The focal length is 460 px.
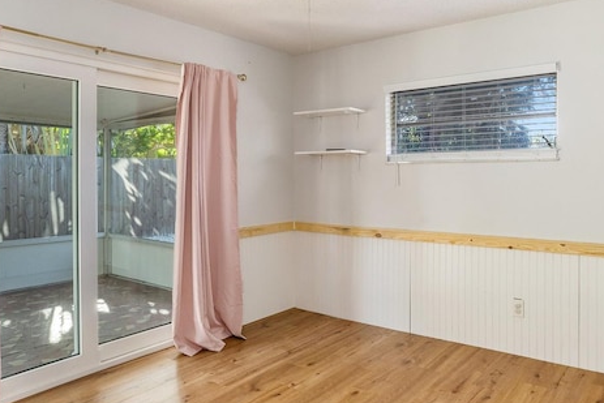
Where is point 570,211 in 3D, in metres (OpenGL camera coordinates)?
(1.84, -0.07, -3.02)

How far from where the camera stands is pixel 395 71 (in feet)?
12.6

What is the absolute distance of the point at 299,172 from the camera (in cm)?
458

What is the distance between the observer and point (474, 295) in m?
3.47

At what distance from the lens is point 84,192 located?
314cm

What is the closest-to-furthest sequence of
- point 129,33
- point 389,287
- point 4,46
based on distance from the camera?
point 4,46
point 129,33
point 389,287

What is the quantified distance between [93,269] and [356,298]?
7.08 ft

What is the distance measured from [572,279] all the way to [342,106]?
2354mm

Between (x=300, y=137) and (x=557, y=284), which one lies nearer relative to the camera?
(x=557, y=284)

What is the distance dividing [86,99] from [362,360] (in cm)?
259

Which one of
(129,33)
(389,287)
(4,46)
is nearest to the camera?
(4,46)

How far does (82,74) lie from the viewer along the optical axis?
3084mm

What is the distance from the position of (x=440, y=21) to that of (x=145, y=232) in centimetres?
277

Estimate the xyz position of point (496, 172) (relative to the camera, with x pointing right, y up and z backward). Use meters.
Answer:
(1.45, 0.22, -3.32)

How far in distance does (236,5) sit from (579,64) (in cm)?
239

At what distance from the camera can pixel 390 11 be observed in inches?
126

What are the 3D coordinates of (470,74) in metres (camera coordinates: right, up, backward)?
(1.30, 0.98, -3.40)

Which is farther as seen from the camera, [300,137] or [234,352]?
[300,137]

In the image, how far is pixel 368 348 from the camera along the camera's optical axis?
3541 millimetres

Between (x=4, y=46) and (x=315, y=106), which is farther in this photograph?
(x=315, y=106)

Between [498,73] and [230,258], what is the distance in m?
2.52

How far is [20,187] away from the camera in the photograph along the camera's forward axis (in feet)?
9.49

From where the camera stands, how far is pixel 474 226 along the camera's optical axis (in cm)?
346
